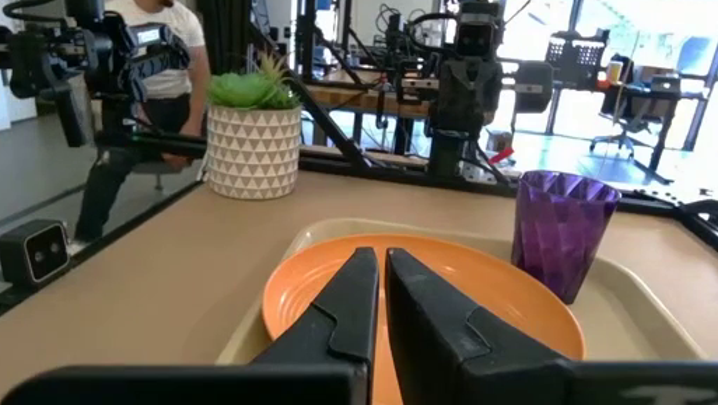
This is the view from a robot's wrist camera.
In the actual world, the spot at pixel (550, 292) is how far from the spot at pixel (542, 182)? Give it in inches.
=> 4.7 in
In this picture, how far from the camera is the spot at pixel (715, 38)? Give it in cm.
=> 390.6 cm
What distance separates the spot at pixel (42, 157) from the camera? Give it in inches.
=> 142.2 in
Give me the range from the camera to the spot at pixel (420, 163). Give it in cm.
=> 83.8 cm
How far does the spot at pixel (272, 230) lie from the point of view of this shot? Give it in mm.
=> 565 mm
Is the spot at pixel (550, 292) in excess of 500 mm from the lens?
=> no
